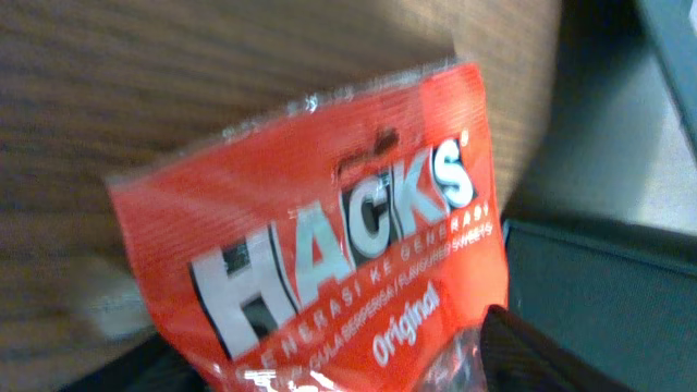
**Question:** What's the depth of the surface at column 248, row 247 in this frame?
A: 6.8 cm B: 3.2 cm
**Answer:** A

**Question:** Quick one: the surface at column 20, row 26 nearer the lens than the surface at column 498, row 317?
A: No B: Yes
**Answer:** B

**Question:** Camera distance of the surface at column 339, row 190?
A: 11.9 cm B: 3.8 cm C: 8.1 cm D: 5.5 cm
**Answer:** C

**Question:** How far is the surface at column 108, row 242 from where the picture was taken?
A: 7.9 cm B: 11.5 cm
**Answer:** A

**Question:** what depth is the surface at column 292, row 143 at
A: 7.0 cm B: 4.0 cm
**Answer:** A

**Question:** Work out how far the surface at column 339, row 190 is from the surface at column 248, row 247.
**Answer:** 2.4 cm

